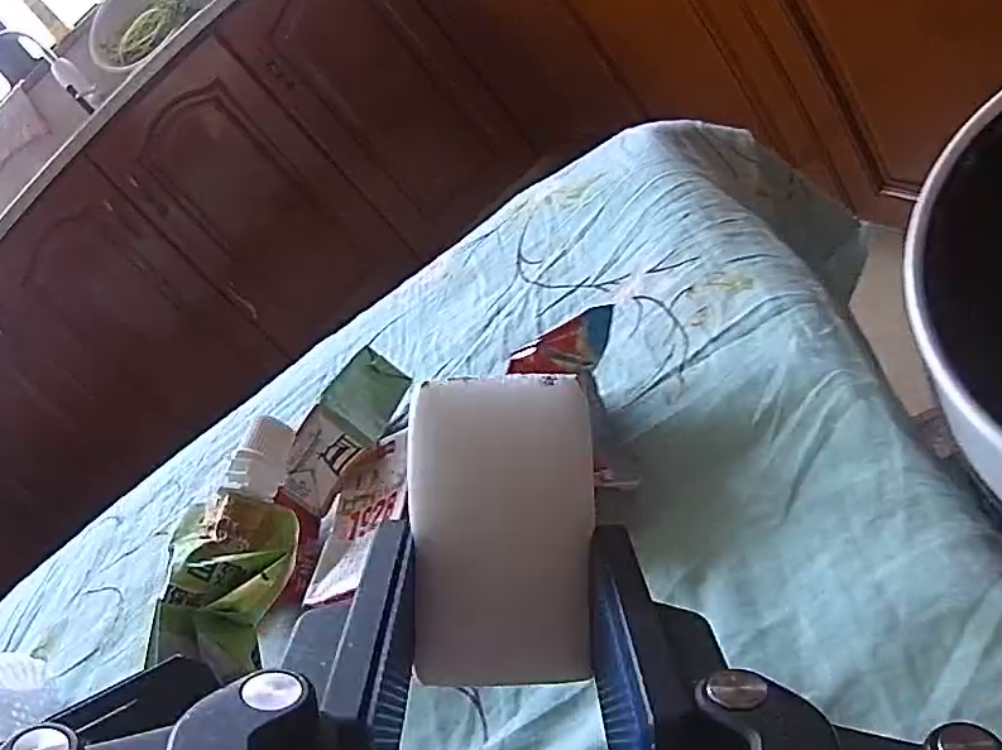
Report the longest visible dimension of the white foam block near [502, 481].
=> Around 0.046 m, longest side.
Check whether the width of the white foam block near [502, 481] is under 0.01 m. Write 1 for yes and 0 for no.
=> 0
